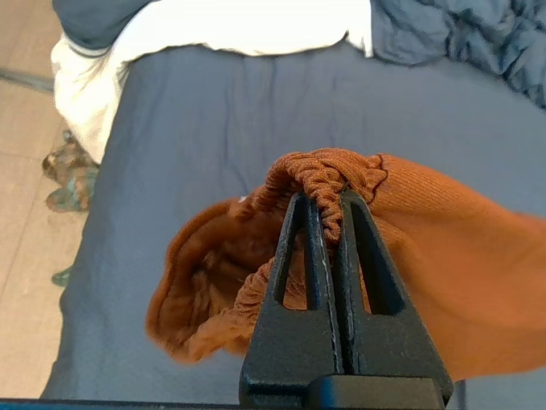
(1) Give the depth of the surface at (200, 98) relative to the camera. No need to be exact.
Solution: 66 centimeters.
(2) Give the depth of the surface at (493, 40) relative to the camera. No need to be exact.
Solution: 84 centimeters.
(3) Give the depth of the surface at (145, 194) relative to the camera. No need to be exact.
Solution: 57 centimeters.
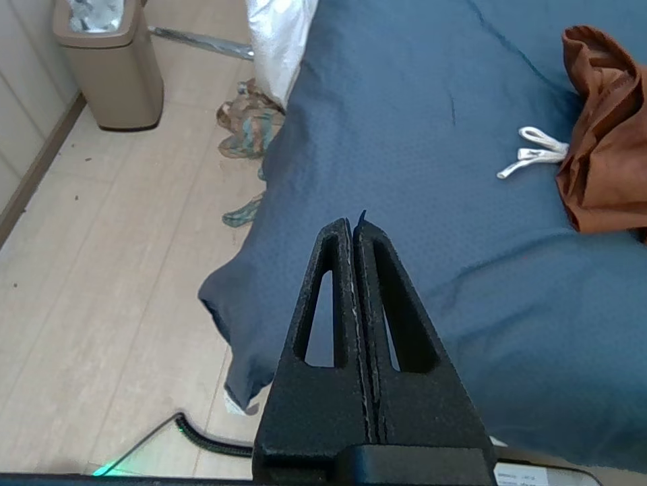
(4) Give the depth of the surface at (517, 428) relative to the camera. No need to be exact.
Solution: 47 centimeters.
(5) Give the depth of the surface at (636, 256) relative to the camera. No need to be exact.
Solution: 45 centimeters.
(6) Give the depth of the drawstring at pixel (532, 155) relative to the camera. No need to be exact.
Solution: 49 centimeters.
